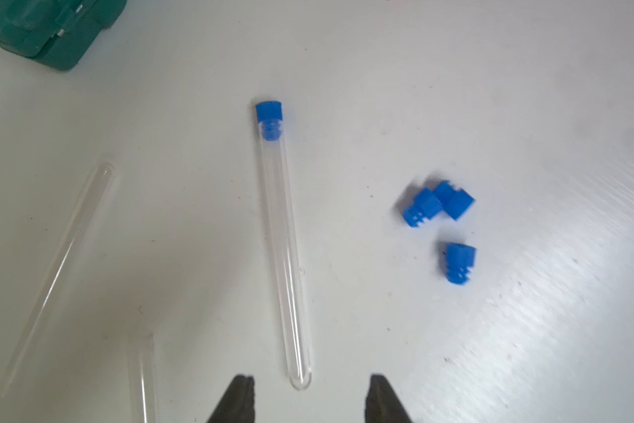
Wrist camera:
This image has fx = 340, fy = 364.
jaw tips to the blue stopper located at (268, 108) forward along the gripper's pointing direction (cm):
15
the blue stopper located at (268, 108) horizontal side vs hand:
left
